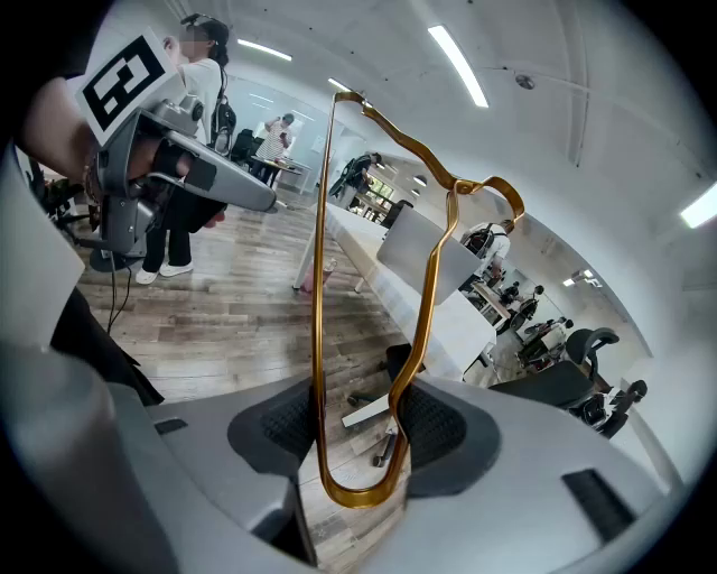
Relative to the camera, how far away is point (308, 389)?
0.281ft

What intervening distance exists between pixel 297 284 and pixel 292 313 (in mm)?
308

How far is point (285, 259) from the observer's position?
176.4 centimetres

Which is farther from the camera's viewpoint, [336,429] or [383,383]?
[383,383]

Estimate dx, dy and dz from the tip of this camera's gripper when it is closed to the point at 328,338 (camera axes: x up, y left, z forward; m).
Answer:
(-0.331, 0.238, 1.147)

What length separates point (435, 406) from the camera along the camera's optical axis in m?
0.069

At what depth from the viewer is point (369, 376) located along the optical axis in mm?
1147

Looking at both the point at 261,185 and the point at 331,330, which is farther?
the point at 331,330

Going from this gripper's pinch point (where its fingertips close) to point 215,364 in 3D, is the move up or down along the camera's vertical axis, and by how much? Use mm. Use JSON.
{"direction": "down", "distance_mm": 367}

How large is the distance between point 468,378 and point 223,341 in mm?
2541

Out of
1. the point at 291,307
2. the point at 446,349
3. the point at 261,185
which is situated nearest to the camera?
the point at 261,185

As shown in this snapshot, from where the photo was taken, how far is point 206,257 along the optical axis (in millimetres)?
1198

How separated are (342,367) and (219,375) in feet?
2.492

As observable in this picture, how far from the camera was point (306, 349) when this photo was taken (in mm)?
1076

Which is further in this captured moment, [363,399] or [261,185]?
[363,399]

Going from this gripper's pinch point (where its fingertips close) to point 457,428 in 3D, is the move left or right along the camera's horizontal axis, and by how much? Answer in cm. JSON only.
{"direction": "right", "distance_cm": 4.6}

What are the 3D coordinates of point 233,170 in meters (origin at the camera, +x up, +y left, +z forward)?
(0.088, 0.096, 0.094)

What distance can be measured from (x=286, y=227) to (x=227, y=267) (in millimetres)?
1400

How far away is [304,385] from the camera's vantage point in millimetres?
86

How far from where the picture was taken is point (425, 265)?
597mm

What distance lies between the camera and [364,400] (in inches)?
37.51

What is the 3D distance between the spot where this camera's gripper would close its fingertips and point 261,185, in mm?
160

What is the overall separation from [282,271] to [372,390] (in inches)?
52.07

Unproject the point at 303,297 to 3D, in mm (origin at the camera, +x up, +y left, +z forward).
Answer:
(-86, 503, 1428)

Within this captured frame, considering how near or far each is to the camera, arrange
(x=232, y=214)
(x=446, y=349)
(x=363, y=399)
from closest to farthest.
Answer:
(x=446, y=349)
(x=363, y=399)
(x=232, y=214)

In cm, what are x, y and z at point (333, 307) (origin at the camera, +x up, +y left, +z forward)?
(-18.3, 25.3, 153.3)

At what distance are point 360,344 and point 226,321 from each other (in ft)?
3.253
